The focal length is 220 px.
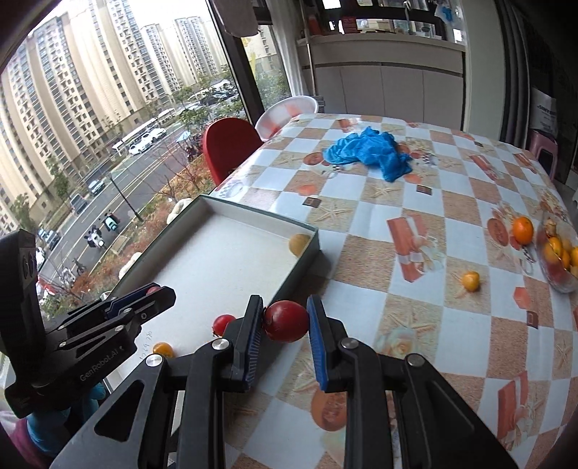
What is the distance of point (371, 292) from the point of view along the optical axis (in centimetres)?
20.7

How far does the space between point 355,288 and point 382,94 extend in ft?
5.025

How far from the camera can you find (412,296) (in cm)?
19.1

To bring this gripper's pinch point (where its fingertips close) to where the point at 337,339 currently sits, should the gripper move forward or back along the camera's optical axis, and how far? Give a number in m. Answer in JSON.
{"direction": "back", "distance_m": 0.048}

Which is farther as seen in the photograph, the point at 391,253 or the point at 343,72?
the point at 343,72

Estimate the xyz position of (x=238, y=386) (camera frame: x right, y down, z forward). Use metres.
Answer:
(-0.015, 0.047, 0.063)

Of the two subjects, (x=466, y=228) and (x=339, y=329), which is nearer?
(x=339, y=329)

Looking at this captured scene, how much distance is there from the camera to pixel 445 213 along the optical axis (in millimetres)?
243

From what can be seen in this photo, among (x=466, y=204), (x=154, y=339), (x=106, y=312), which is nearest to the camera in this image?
(x=106, y=312)

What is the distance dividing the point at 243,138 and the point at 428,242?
3.104ft

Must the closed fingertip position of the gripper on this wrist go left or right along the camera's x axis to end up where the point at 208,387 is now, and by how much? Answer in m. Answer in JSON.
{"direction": "left", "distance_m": 0.024}

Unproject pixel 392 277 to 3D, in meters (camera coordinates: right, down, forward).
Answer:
(0.114, 0.032, 0.210)

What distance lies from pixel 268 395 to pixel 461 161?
0.491m

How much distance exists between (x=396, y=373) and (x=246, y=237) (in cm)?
25.4

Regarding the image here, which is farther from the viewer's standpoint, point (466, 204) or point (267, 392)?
point (466, 204)

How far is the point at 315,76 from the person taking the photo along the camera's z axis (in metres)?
1.155

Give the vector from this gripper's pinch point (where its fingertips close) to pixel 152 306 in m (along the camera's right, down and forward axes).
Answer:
(-0.102, 0.009, 0.016)

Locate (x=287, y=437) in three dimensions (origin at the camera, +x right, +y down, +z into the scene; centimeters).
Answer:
(0.3, 16.1, 13.6)

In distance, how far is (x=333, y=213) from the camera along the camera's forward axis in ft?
0.956

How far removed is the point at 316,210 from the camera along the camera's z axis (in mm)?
305

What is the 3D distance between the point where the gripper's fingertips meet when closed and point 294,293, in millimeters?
101

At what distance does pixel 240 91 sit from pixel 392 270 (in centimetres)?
135.0

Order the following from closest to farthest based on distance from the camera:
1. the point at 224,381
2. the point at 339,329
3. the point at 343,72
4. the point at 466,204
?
1. the point at 224,381
2. the point at 339,329
3. the point at 466,204
4. the point at 343,72

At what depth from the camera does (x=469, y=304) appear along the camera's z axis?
0.163m

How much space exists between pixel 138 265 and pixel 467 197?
505 millimetres

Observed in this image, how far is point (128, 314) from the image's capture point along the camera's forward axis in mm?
123

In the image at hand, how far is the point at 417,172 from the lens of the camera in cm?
31.0
